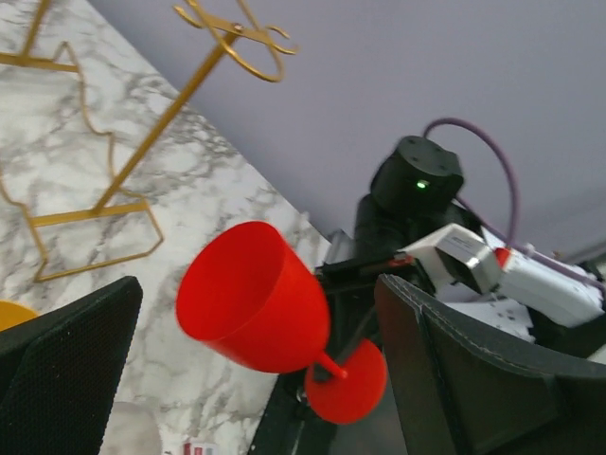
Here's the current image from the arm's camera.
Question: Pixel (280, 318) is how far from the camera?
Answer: ~23.1 centimeters

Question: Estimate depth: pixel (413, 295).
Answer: ~12.0 centimeters

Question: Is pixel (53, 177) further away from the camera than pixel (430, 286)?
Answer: yes

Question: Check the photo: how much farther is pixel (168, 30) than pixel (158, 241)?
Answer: ~18.6 centimeters

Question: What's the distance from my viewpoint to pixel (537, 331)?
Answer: ~55.2 centimeters

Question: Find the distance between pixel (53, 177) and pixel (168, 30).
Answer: ~40.1 centimeters

